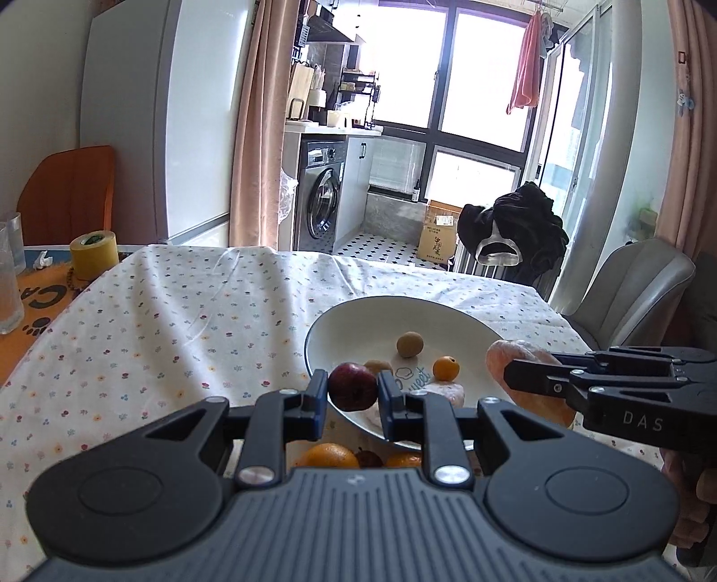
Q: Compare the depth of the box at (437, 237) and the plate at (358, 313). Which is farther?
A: the box
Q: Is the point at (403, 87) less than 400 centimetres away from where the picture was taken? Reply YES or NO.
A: YES
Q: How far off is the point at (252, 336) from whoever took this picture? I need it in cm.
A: 33.5 centimetres
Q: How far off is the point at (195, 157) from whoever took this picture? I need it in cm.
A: 88.7 centimetres
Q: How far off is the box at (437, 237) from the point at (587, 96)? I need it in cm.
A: 151.4 centimetres
